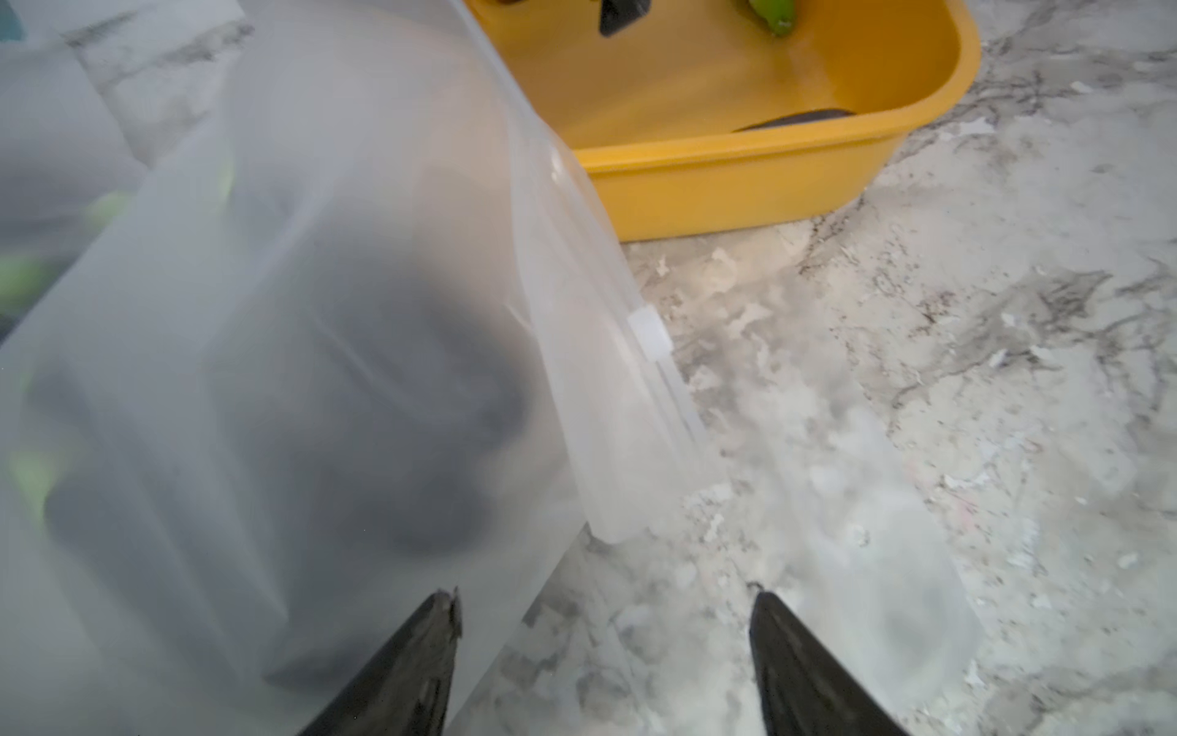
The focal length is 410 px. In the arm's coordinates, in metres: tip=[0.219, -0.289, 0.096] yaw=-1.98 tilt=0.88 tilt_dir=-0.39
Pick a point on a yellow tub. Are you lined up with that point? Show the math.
Yellow tub: at (647, 95)
Where the gripper would land if lowered vertically: (599, 589)
Gap right in the picture ≈ 0.034 m
Gap up in the picture ≈ 0.269 m
Picture right, in the arm's axes = (cos(yaw), sin(yaw)) = (cos(-1.98), sin(-1.98)) = (-0.398, -0.917)
Picture up, in the arm's axes = (-sin(yaw), cos(yaw)) = (0.917, -0.398)
Move = gap right × picture right + gap up × picture up = 0.034 × (-0.398, -0.917) + 0.269 × (0.917, -0.398) = (0.233, -0.138) m
Target = tip + move = (0.219, -0.289) + (0.233, -0.138) = (0.452, -0.427) m
Distance to move = √(0.233² + (-0.138)²) = 0.271 m
Lined up (within 0.02 m)? 0.271 ≥ 0.02, so no
